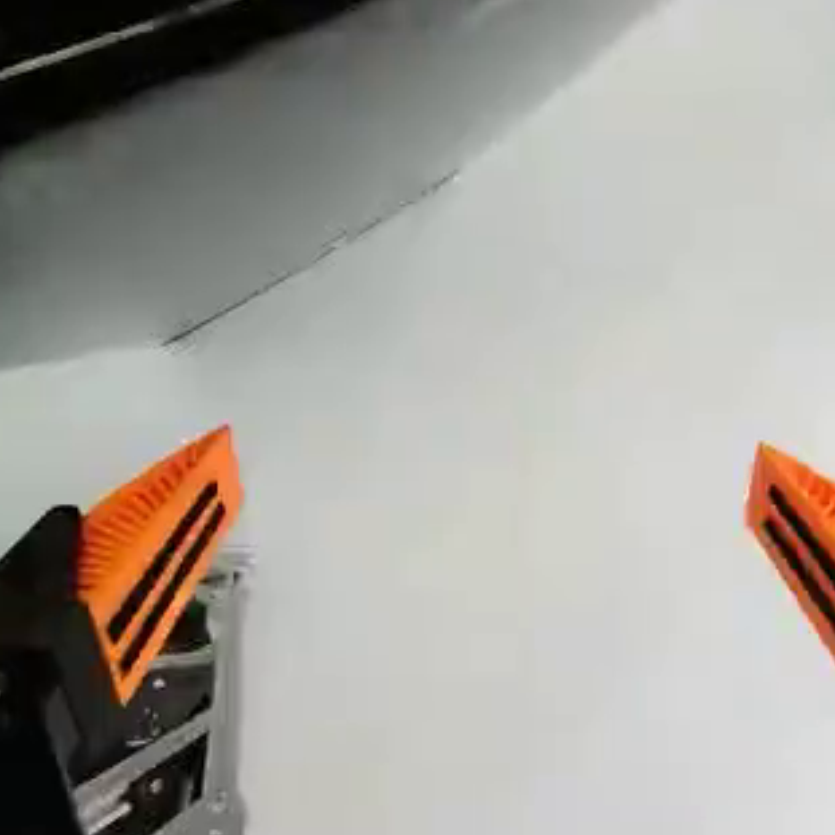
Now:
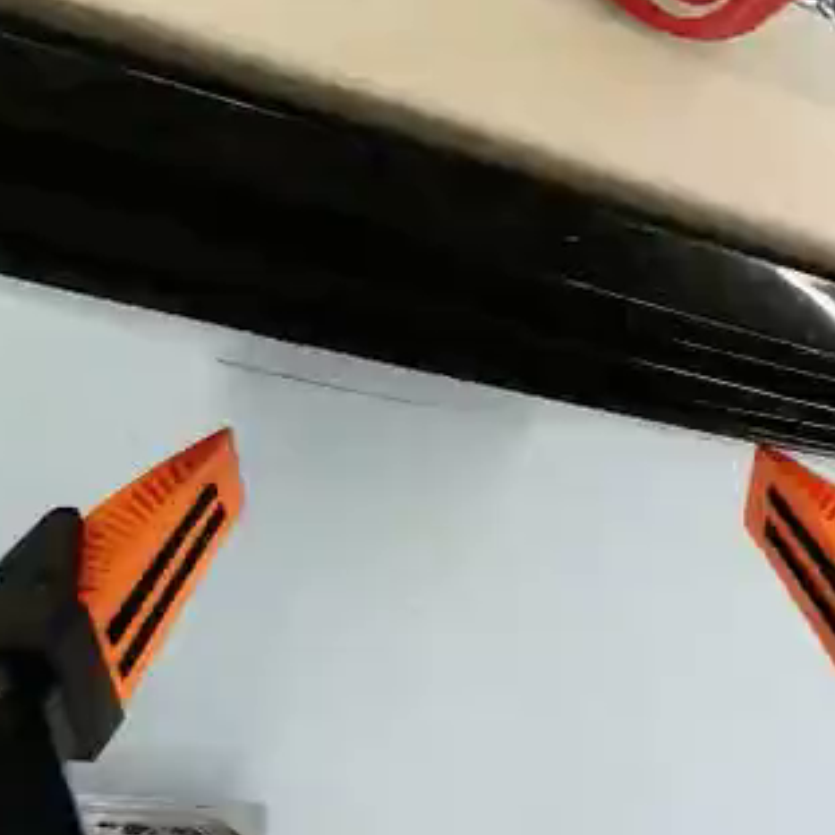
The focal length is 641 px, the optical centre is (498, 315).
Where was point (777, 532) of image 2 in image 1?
on the gripper
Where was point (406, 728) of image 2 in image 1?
[375, 477]
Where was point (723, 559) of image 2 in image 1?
[660, 289]
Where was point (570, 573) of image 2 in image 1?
[510, 317]
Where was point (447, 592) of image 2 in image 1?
[390, 348]
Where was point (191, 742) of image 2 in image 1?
hidden
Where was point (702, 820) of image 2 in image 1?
[672, 523]
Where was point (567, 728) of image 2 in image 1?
[532, 459]
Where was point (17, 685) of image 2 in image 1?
on the gripper
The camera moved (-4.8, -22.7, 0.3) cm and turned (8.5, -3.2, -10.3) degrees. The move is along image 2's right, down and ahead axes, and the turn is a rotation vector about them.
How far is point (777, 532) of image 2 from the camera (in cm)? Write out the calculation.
Match in image 1: it moves with the camera, so can't triangulate
Estimated depth: about 16.6 cm
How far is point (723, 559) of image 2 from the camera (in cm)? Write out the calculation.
Match in image 1: (660, 289)
Lens distortion: small
Corrected for the turn = (660, 289) rotated by (-8.5, 3.2, 10.3) degrees = (694, 418)
Parallax in y = 418 - 559 = -141 px
Pixels from centre = 418 - 315 = 103 px
Depth = (focal length * move down - pixels from centre * move ahead) / parallax = (641 * (-22.7) - 103 * 0.3) / (-141) = (-14550.7 - 30.9) / (-141) = -14581.6 / (-141) = 103.4 cm
